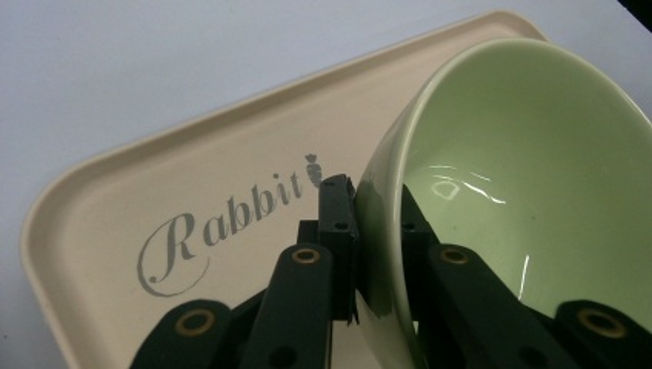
does point (x=345, y=245) sit closer to the lens than point (x=631, y=234) does
(yes/no) Yes.
Would point (x=388, y=275) be farther from the viewpoint than point (x=42, y=300)? (yes/no) No.
the camera and point (x=612, y=93) more than 200 mm apart? (yes/no) No.
Which has the larger distance to the camera, point (x=538, y=16) or point (x=374, y=269)? Point (x=538, y=16).
Can you estimate how far point (x=374, y=269) is from point (x=42, y=300)? Measure in mm. 122 mm.
How far apart, point to point, are point (x=631, y=234) and point (x=345, y=245)? Measure in mm. 94 mm.
